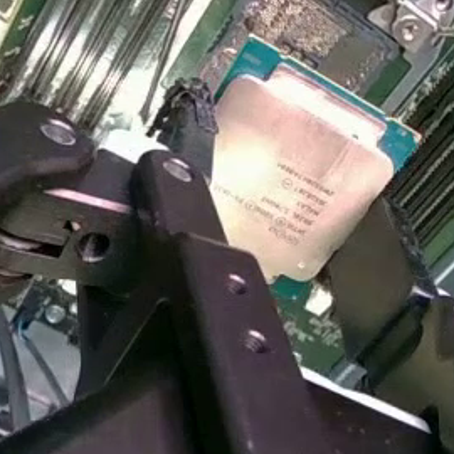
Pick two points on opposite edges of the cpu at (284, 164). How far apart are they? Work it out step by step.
Actual span: about 4.2 cm
Endpoints: (218, 118), (362, 218)
Apparent span = sqrt((362 - 218)^2 + (218 - 118)^2) = 175 px
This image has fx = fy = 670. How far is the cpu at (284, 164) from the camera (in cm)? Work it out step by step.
Distance = focal length * actual span / apparent span = 670 * 4.2 / 175 = 16.1 cm
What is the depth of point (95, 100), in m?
0.226
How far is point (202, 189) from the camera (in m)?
0.114
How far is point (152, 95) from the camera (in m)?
0.224
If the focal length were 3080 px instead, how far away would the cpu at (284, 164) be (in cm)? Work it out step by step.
Distance = focal length * actual span / apparent span = 3080 * 4.2 / 175 = 73.9 cm
